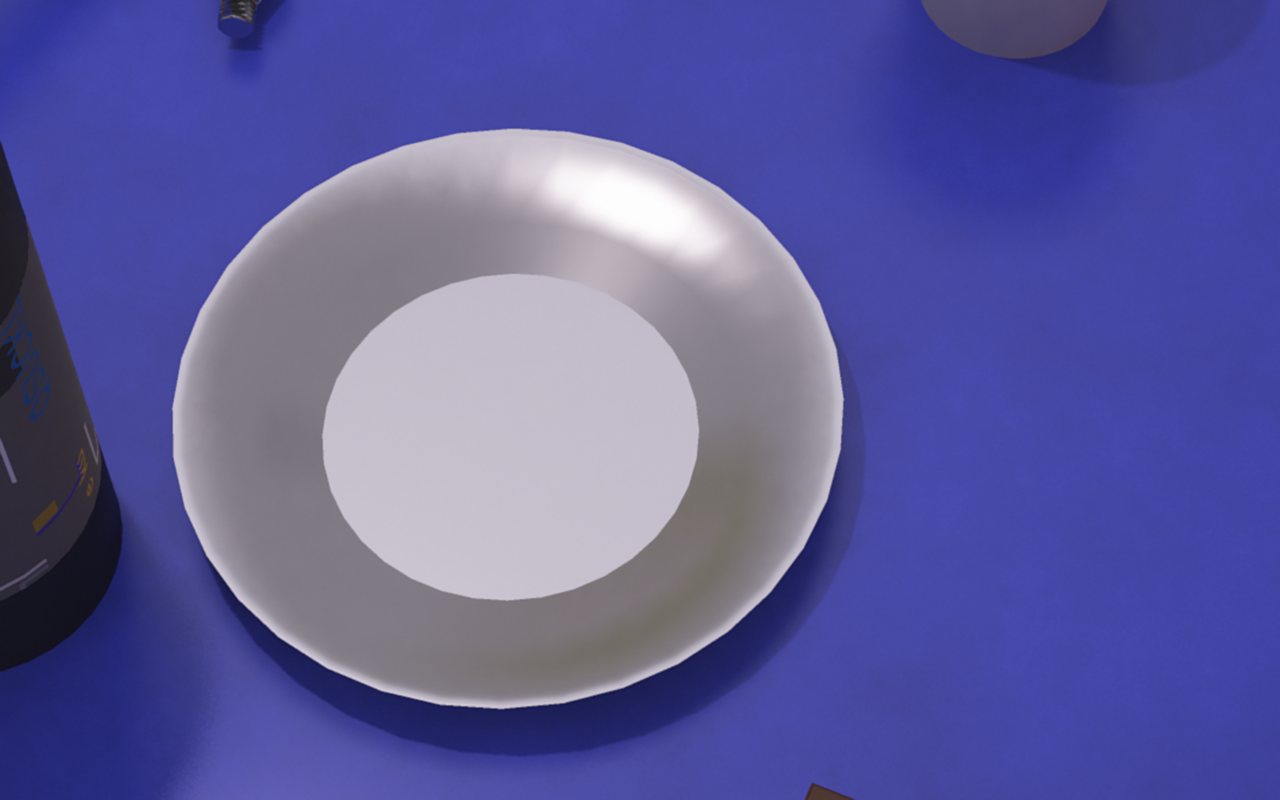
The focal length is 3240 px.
the spot at 752,534 camera range ... 94.7 centimetres
the plate seen at 507,418 distance to camera ... 98.1 centimetres
est. distance the spot at 385,263 to the plate seen at 507,418 ... 6.6 centimetres
depth reading for the spot at 385,263 ... 100.4 centimetres
the spot at 886,27 camera distance ... 105.8 centimetres
lens-to-spot at 533,614 distance ... 94.4 centimetres
distance camera to the spot at 925,8 ... 106.0 centimetres
